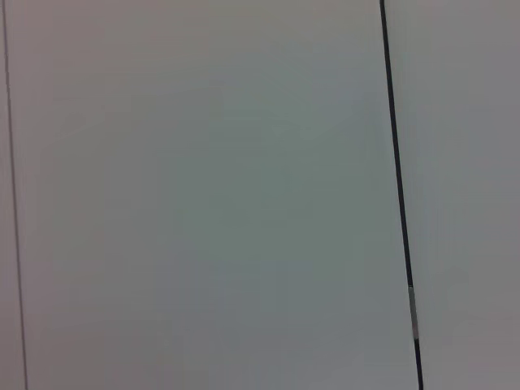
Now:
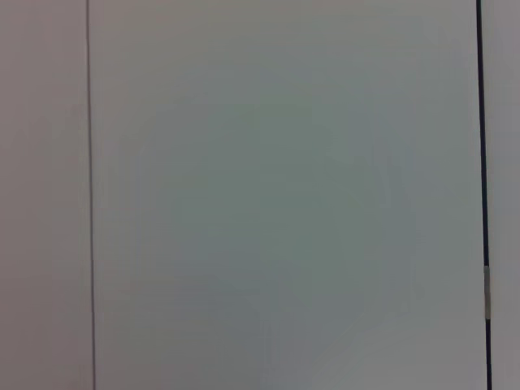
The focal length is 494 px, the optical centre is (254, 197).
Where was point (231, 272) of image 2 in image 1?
[165, 310]
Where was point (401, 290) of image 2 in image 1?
[333, 316]
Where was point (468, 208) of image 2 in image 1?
[389, 231]
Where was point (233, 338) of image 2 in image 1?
[171, 378]
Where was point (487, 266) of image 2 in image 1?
[411, 287]
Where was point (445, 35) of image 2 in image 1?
[356, 66]
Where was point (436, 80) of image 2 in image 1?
[351, 109]
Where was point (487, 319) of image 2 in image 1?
[416, 339]
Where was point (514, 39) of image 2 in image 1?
[420, 67]
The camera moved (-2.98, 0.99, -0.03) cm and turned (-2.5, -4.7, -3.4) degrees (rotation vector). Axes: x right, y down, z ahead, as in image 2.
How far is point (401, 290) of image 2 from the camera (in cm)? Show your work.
Match in image 1: (333, 316)
Lens distortion: small
With the camera's turn undone = (333, 316) rotated by (2.5, 4.7, 3.4) degrees = (368, 301)
Parallax in x = 368 - 401 = -33 px
Pixels from centre = 368 - 254 = 114 px
Depth = (focal length * move right - pixels from centre * move ahead) / parallax = (494 * (-2.98) - 114 * (-0.03)) / (-33) = (-1472.12 - (-3.42)) / (-33) = -1468.7 / (-33) = 44.5 cm
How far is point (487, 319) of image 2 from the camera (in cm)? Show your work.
Match in image 1: (416, 339)
Lens distortion: small
With the camera's turn undone = (416, 339) rotated by (2.5, 4.7, 3.4) degrees = (452, 331)
Parallax in x = 452 - 487 = -35 px
Pixels from centre = 452 - 254 = 198 px
Depth = (focal length * move right - pixels from centre * move ahead) / parallax = (494 * (-2.98) - 198 * (-0.03)) / (-35) = (-1472.12 - (-5.94)) / (-35) = -1466.18 / (-35) = 41.9 cm
